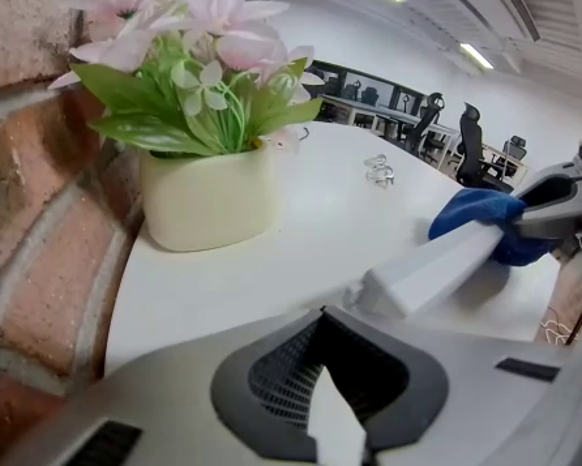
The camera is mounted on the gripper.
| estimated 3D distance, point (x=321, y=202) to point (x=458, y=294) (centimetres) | 18.1 |
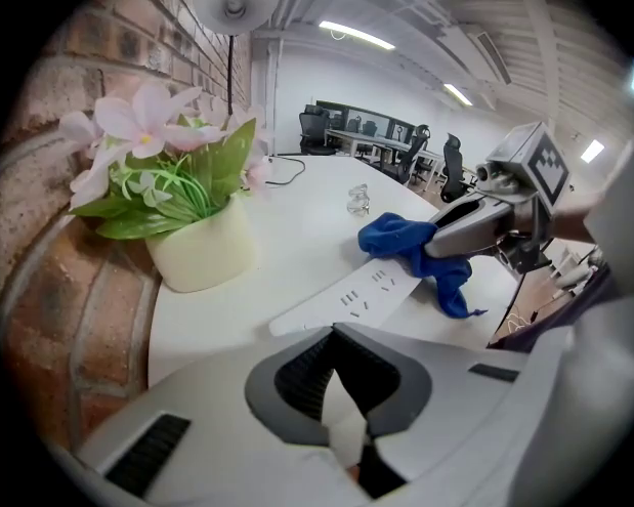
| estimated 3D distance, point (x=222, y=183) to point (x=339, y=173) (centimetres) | 41.9 |
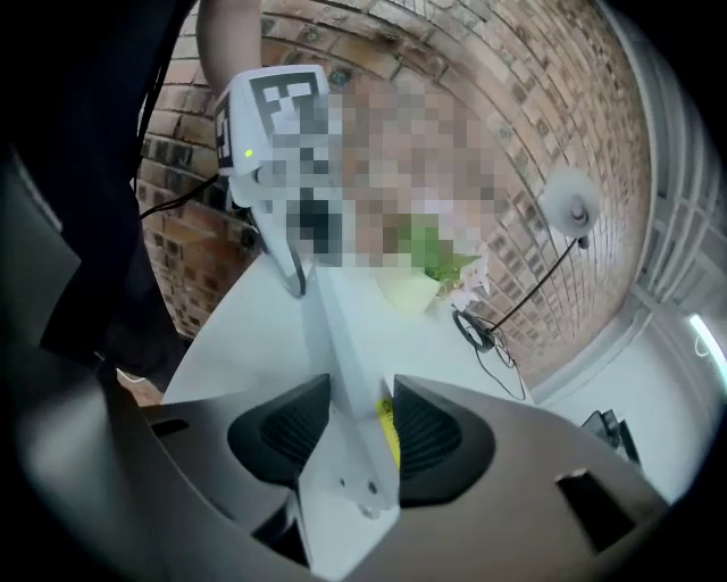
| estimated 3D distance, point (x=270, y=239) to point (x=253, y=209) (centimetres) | 2.8 |
